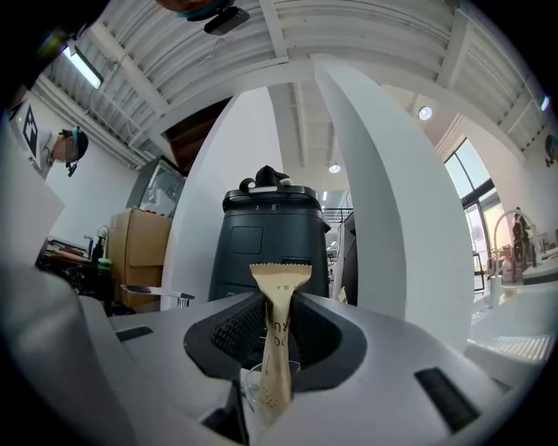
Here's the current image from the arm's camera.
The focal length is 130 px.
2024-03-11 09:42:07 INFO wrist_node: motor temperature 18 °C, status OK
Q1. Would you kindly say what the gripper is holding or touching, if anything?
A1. A tan paper packet with dark lettering

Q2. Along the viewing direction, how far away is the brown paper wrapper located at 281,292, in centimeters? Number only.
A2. 10.1

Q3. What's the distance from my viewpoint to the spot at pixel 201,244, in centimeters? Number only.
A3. 70.1

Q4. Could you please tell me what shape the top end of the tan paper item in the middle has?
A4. Its top end flares out into a wide, flat edge with small jagged teeth.

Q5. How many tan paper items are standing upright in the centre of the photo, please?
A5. There is one tan paper item standing upright in the centre.

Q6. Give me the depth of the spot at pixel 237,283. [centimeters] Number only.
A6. 50.6

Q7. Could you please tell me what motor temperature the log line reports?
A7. 18 °C

